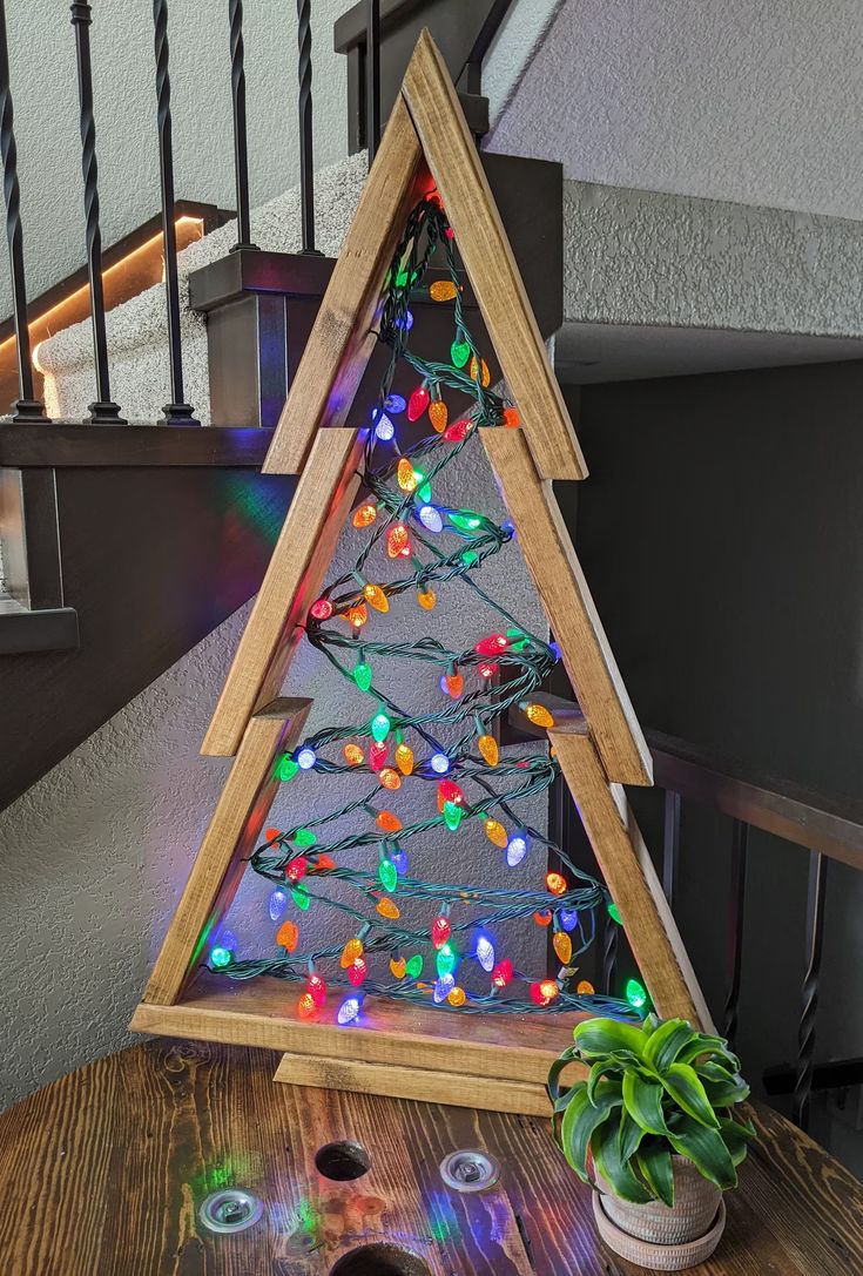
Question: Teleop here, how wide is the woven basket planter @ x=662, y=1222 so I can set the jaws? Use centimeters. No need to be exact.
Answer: 10 centimeters

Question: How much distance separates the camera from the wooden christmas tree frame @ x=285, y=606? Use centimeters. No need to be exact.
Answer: 132 centimeters

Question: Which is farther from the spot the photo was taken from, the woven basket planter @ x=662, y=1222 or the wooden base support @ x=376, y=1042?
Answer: the wooden base support

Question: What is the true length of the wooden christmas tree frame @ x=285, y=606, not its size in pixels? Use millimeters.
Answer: 951 millimeters

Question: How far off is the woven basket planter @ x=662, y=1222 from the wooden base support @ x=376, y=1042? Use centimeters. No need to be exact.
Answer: 33 centimeters

